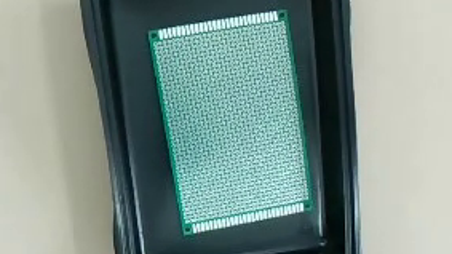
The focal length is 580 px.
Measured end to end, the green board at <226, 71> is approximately 118 mm.
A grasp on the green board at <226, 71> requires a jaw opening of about 80 mm.
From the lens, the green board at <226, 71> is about 319 mm away.
